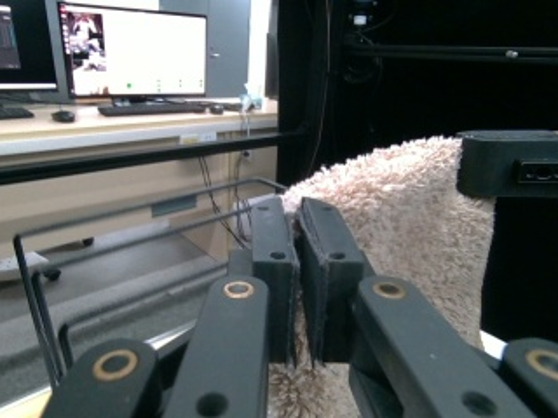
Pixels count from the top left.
(1) Verify: the fluffy towel at <396, 216> has smaller depth from the camera than the point at <506, 33>. (yes/no)
Solution: yes
(2) What's nearer the camera in this picture, the point at <95, 105> or the point at <72, 21>?
Solution: the point at <72, 21>
(3) The point at <199, 86> and the point at <34, 366>: which one is nearer to the camera?
Solution: the point at <34, 366>
(4) How far from the camera would you say the point at <400, 291> is in millimetres?
Solution: 72 millimetres
